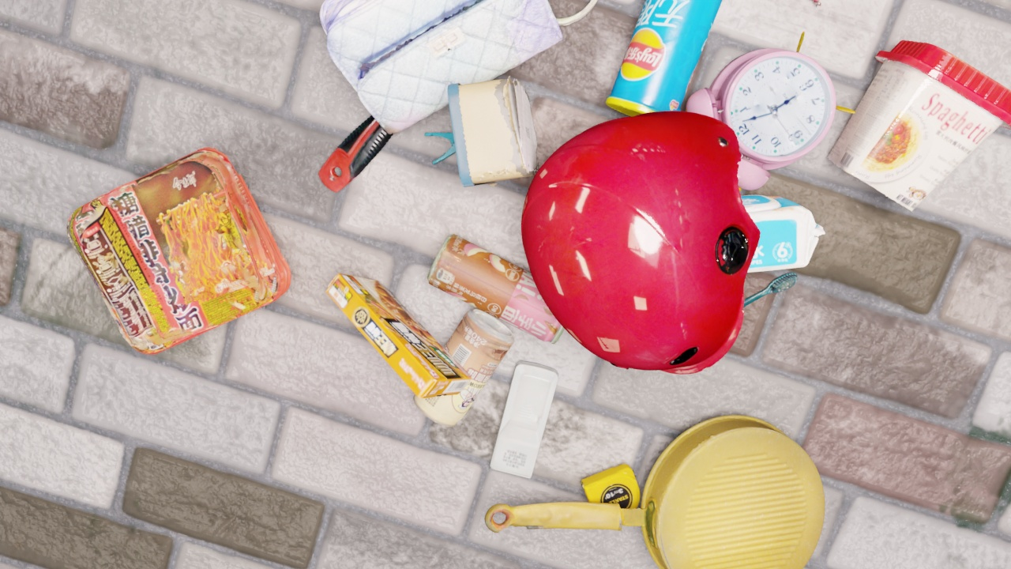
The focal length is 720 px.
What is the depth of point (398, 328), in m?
0.702
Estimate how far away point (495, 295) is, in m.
0.712
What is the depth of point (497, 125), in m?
0.621
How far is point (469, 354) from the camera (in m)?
0.729
